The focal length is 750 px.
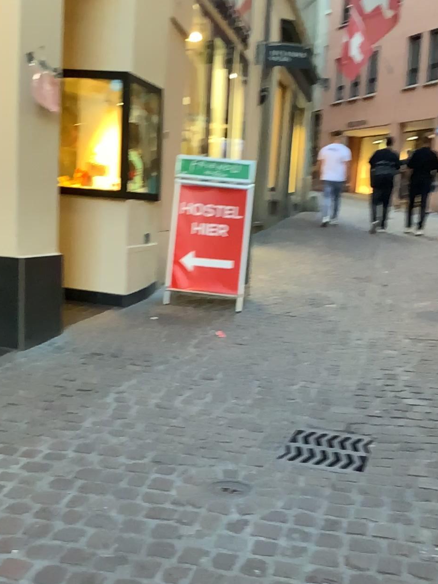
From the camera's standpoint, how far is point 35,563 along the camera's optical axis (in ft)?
7.04

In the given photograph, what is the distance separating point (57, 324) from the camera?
15.6ft

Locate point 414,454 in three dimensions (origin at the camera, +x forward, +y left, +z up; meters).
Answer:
(3.11, -0.83, -0.69)

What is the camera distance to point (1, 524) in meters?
2.36

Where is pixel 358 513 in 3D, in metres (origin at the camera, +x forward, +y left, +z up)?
(2.55, -0.49, -0.77)

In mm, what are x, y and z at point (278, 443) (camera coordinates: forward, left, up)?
(3207, -256, -657)

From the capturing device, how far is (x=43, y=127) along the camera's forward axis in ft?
14.6

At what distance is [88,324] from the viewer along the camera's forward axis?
5.02 m

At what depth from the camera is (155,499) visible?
2.60 metres

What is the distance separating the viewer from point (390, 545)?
233cm

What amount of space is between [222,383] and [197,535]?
5.41ft

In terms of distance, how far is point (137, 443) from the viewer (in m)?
3.11

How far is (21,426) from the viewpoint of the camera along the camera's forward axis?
3.21 m
